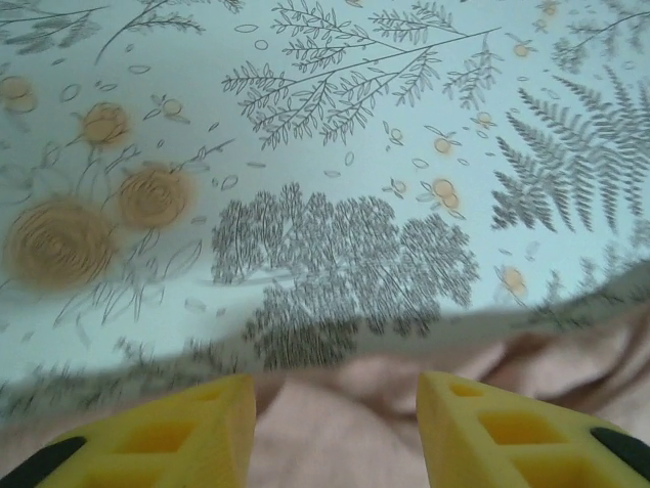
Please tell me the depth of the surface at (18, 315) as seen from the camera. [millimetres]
156
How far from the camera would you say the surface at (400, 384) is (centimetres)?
16.1
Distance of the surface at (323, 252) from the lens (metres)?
0.188
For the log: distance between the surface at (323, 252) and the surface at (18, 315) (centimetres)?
12.6
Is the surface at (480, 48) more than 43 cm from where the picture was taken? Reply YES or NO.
NO
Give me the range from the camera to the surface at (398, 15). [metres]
0.223
